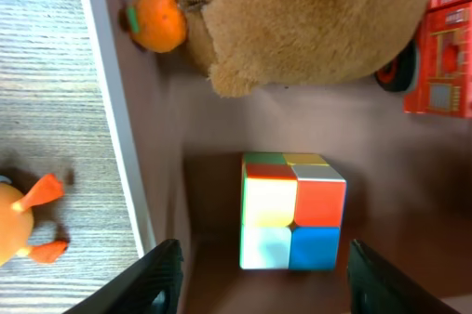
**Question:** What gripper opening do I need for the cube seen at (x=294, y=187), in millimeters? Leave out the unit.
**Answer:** 50

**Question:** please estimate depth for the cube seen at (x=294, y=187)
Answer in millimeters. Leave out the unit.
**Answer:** 145

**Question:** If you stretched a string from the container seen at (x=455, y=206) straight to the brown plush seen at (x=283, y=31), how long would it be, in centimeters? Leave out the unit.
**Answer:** 18.5

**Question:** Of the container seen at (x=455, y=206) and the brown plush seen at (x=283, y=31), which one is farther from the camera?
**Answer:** container

